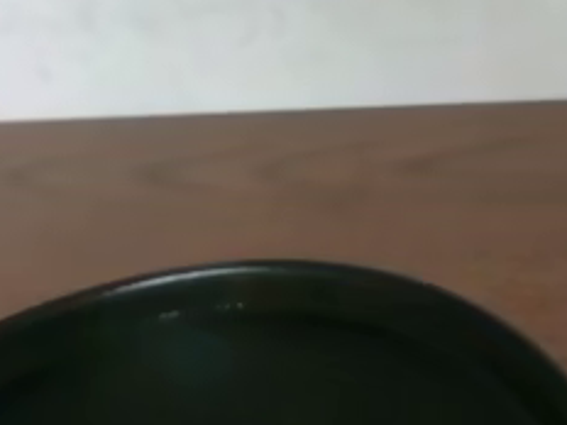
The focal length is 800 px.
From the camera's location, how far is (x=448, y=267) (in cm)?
41.9

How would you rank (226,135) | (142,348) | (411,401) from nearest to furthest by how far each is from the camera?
1. (411,401)
2. (142,348)
3. (226,135)

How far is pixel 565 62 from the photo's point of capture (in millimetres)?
557

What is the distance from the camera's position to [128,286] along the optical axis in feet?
1.411

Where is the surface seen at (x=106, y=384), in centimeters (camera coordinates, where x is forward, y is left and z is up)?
(39.0, 7.8, -7.9)

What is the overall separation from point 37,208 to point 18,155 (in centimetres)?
10.4

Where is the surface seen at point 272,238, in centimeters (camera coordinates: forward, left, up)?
(48.2, 0.4, -1.5)

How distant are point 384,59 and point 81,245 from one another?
25.4 centimetres

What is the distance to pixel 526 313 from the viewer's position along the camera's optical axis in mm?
370

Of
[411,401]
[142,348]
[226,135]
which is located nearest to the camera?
[411,401]

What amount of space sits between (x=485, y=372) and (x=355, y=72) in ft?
1.102

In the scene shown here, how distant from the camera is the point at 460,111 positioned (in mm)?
589

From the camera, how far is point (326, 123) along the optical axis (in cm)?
61.0

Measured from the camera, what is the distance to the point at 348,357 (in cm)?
36.8

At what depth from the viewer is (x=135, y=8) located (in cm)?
65.1

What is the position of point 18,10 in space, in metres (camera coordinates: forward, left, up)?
(0.685, 0.203, 0.160)

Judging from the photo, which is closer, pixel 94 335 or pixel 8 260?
pixel 94 335

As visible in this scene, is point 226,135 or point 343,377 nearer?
point 343,377

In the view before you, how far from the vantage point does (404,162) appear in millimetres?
534

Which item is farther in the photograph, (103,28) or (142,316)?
(103,28)

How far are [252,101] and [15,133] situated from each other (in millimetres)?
198

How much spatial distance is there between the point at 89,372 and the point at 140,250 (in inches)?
4.52

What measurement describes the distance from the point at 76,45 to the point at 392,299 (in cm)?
41.1
